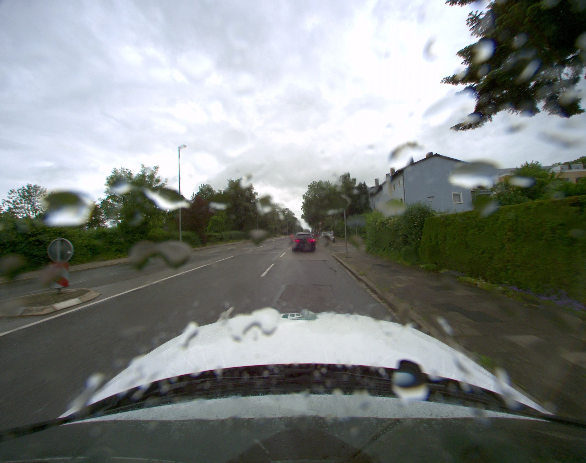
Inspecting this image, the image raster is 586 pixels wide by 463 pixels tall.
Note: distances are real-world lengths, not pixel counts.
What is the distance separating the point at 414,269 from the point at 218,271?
701 centimetres

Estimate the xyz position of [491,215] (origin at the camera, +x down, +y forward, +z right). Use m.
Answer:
(-0.33, 5.03, 4.45)

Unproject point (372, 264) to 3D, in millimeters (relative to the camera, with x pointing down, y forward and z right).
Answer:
(1335, 8688, 2988)

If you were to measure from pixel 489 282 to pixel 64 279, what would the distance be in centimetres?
1004

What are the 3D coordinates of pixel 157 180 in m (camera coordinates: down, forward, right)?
(-4.07, 18.34, -11.68)

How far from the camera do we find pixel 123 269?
605 centimetres

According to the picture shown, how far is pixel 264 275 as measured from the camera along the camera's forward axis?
756 centimetres

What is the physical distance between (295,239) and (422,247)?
31.2 feet

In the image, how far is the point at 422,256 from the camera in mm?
7771

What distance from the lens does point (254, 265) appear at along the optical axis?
9548mm

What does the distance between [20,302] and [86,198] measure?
55.2m

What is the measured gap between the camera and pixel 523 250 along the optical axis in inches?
163

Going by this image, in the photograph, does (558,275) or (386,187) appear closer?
(558,275)

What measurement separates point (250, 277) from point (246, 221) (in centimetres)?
4201

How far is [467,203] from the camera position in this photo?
28148mm

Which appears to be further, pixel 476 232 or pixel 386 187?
pixel 386 187

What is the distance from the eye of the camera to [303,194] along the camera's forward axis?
117 ft

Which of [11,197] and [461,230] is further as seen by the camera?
[11,197]

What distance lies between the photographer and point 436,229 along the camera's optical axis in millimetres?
6982

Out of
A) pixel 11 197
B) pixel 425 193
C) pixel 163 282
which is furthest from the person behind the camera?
pixel 11 197

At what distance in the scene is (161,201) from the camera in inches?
712

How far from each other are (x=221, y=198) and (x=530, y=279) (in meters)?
50.2

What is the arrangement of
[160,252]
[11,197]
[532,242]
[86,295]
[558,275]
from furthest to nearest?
1. [11,197]
2. [160,252]
3. [86,295]
4. [532,242]
5. [558,275]
